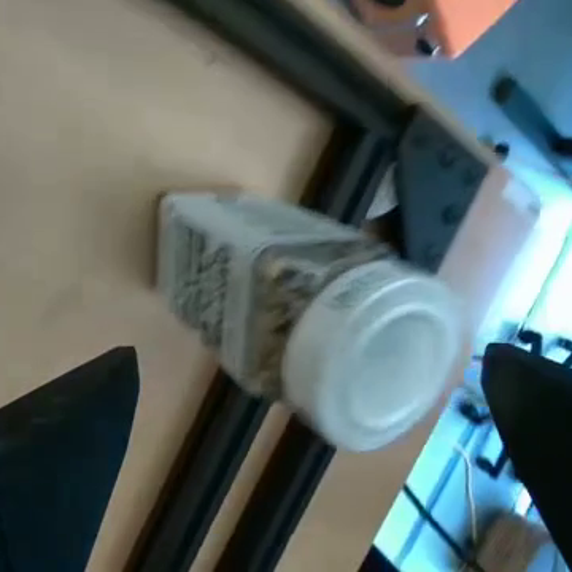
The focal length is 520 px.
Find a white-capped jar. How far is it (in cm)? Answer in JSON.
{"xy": [329, 324], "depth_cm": 11.7}
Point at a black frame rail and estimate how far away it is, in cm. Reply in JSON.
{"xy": [385, 135], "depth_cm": 21.6}
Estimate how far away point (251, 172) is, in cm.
20.9
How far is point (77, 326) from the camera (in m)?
0.19
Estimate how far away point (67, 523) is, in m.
0.07
